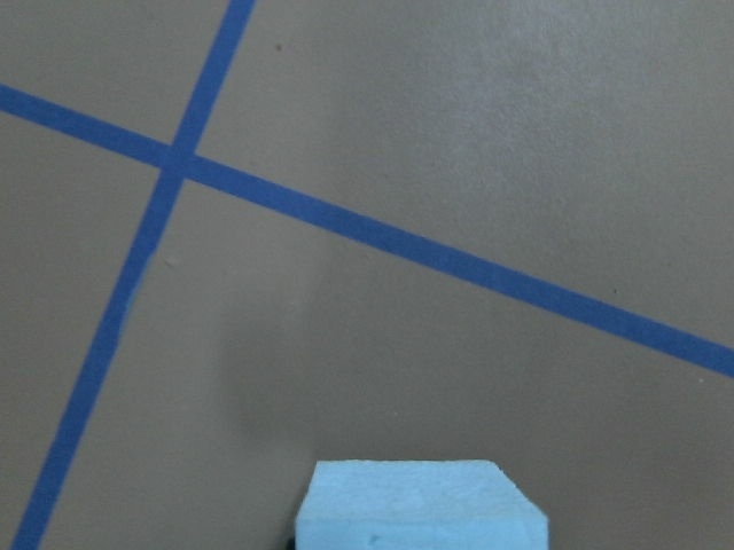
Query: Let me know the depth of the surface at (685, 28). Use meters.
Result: 0.207 meters
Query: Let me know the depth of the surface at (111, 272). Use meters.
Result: 0.203 meters
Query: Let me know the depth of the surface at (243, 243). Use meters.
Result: 0.203 meters
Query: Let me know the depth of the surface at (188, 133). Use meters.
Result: 0.208 meters
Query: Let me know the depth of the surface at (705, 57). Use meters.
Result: 0.205 meters
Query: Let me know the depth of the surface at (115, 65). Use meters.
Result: 0.211 meters
